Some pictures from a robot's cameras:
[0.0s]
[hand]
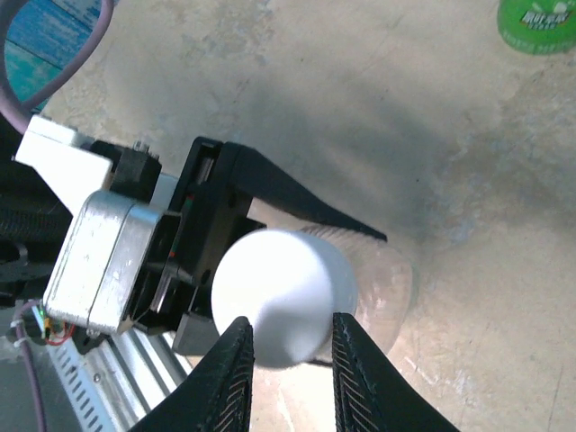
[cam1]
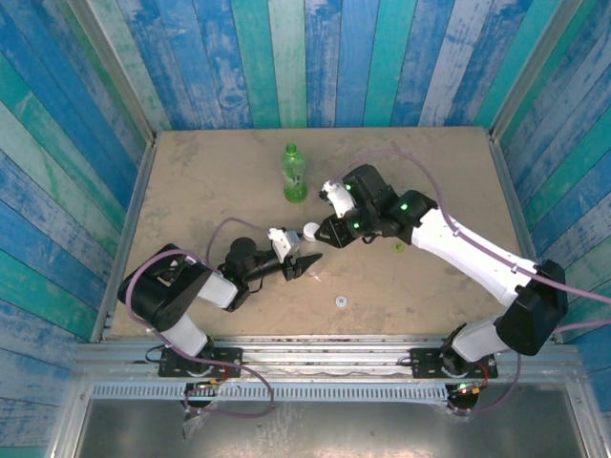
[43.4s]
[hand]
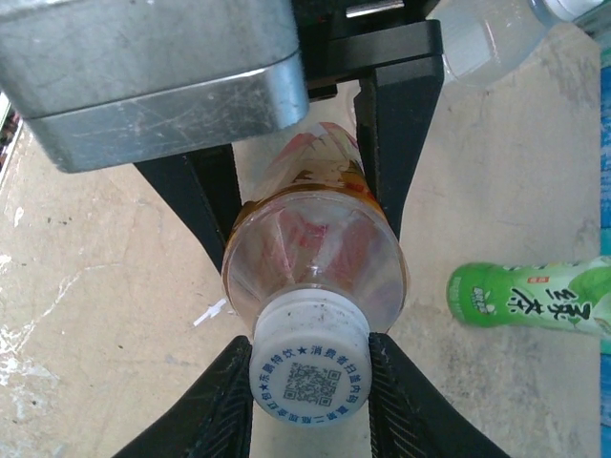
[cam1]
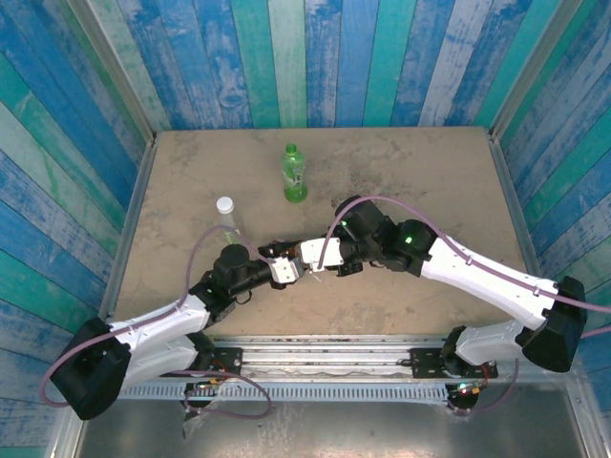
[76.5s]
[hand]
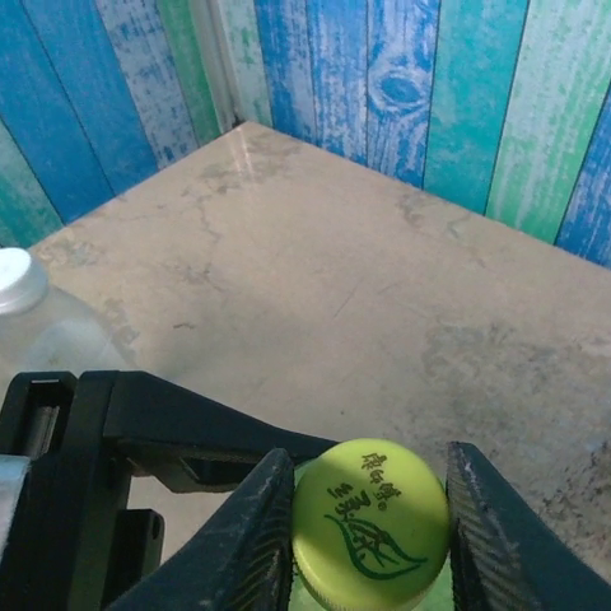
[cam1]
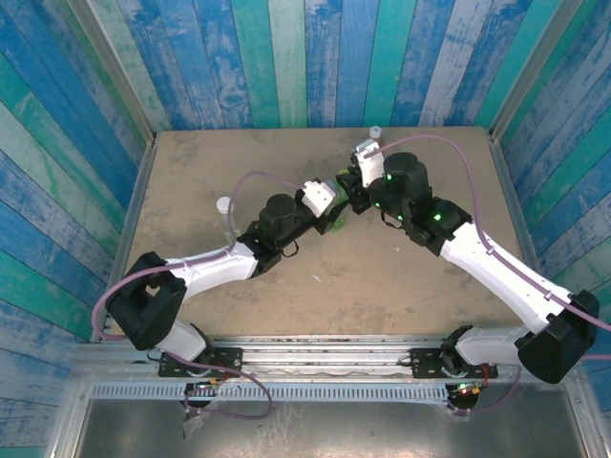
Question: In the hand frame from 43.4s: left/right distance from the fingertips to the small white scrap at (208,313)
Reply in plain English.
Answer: 7.7 centimetres left.

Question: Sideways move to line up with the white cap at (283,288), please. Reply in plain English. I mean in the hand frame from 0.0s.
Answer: Around 0.3 centimetres left.

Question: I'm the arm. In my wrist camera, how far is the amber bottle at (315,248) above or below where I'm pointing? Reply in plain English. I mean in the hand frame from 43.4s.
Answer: 1.6 centimetres up relative to the gripper axis.

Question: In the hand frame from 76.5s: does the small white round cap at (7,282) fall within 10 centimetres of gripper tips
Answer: No.

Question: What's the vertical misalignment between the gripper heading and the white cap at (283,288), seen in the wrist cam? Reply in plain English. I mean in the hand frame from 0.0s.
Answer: You need 1.0 centimetres up.

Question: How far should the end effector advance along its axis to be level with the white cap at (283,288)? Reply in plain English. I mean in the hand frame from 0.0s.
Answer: 0.7 centimetres.

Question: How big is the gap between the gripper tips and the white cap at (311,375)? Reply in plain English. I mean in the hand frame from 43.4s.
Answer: approx 0.9 centimetres

